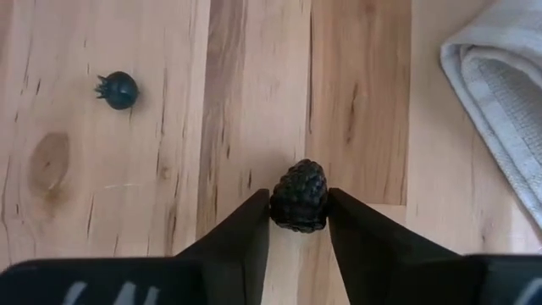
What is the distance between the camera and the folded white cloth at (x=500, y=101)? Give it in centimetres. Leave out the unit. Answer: 10.7
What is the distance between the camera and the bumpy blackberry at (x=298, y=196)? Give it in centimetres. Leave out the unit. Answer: 9.9
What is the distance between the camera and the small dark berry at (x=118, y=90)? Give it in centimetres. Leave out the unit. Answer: 11.1
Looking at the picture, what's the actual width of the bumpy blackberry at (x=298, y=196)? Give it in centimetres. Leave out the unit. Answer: 2.0
